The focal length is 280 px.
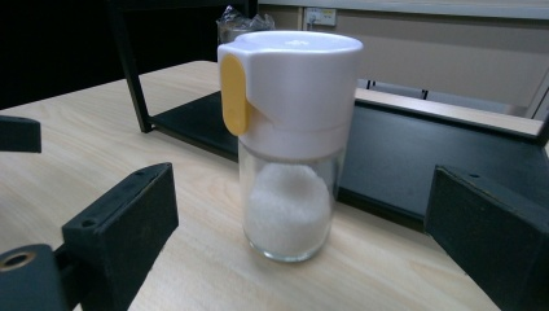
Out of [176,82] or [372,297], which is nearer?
[372,297]

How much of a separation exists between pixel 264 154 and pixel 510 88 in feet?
5.352

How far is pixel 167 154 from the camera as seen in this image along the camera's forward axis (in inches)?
11.40

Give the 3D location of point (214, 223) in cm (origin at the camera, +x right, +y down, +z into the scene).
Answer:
(-4.4, 5.0, 20.8)

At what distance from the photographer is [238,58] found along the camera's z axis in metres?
0.106

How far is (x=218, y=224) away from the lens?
20.7 cm

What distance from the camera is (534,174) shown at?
24.7cm

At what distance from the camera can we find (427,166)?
0.842 ft

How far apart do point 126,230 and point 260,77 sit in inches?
2.79

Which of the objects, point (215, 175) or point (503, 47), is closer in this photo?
point (215, 175)

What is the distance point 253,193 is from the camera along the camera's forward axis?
155 millimetres

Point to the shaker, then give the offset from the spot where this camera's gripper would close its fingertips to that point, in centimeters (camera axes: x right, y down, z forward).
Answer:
[289, 149], offset (-0.2, -0.9, 1.7)

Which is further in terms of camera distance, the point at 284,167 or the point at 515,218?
the point at 284,167

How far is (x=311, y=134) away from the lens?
125mm

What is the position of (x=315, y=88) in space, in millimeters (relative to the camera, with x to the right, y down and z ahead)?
(17, -27, 113)

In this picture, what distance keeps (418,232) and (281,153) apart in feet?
0.448

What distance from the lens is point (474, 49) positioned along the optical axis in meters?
1.299

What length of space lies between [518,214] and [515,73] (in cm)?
163.1
